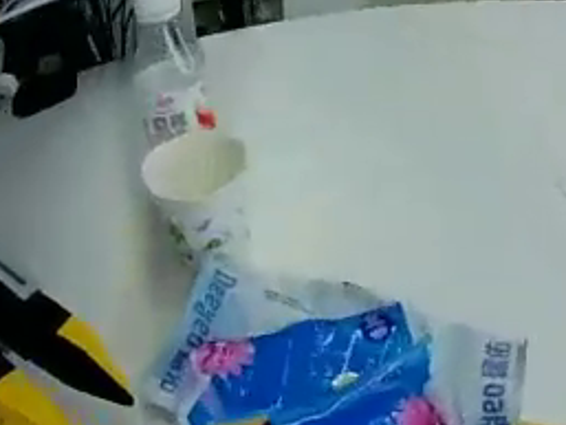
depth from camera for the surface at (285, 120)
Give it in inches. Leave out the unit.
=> 18.4
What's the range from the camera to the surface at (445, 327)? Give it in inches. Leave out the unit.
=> 10.6
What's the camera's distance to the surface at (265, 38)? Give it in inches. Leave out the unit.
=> 24.5
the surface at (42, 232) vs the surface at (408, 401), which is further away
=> surface at (42, 232)
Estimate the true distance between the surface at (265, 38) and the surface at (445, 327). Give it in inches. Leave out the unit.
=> 19.3
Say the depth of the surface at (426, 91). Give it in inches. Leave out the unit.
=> 19.3
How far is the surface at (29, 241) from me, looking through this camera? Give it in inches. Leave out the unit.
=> 15.0
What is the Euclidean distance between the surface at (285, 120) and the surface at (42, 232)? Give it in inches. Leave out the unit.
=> 10.3
